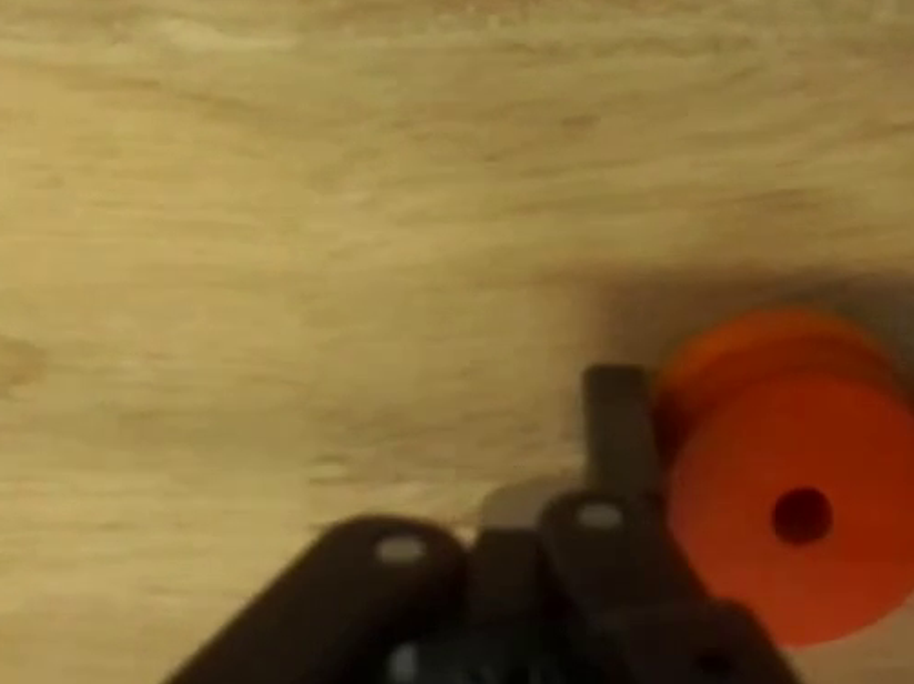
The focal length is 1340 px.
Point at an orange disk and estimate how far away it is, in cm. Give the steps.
Position in the image: (805, 484)
Edge pixels: (720, 328), (874, 622)
Apparent size = sqrt((874 - 720)^2 + (622 - 328)^2) = 332 px
Actual size ≈ 3.9 cm
Distance = focal length * actual size / apparent size = 1340 * 3.9 / 332 = 15.7 cm
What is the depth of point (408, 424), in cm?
17.4
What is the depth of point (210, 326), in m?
0.169
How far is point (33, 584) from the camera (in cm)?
17.8
